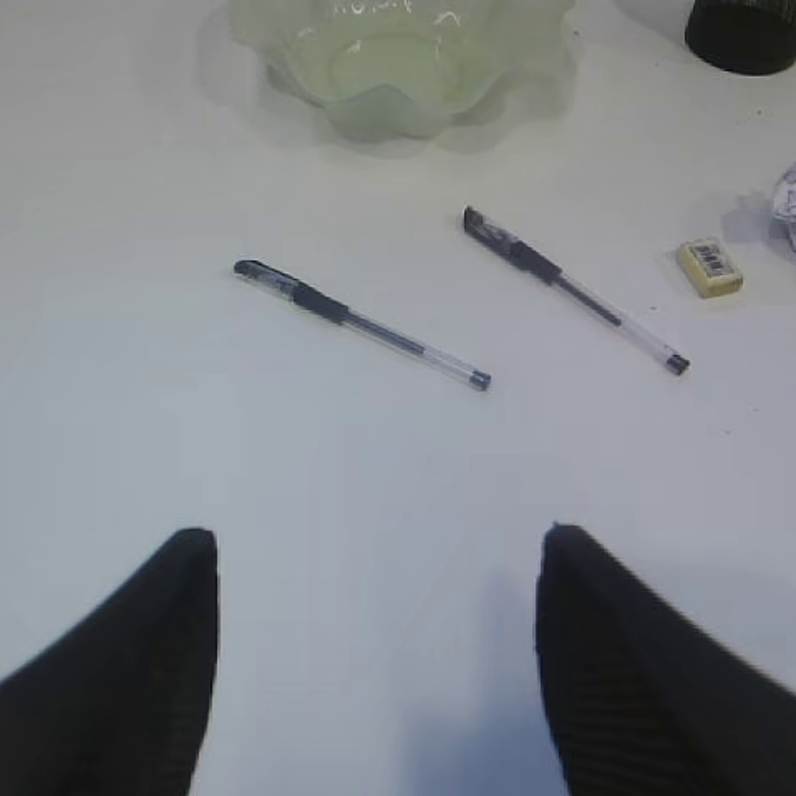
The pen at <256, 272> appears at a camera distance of 43.8 centimetres.
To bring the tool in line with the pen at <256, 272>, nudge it left.
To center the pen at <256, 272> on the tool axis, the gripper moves 6.2 centimetres left and 3.5 centimetres down.
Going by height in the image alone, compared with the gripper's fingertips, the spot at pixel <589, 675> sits lower.
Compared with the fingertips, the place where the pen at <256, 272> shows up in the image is higher.
